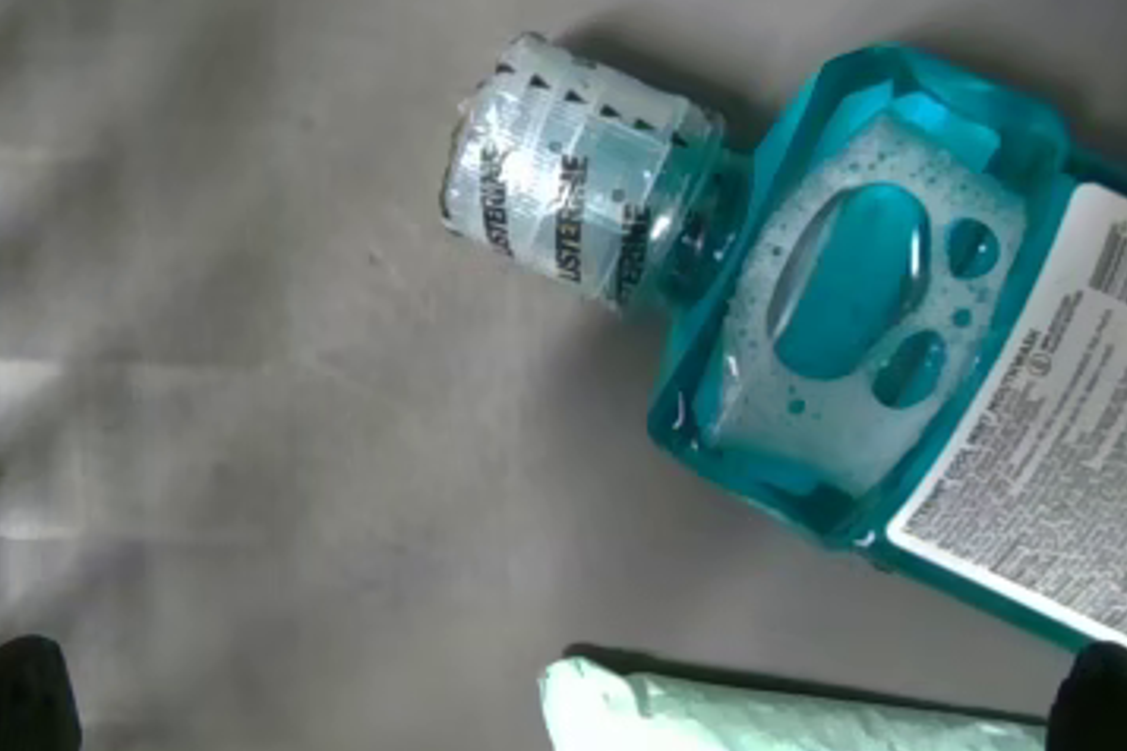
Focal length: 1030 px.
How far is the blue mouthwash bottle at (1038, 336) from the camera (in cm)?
14.6
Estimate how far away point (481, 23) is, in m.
0.17
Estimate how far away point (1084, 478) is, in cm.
14.1
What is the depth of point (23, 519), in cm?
19.2
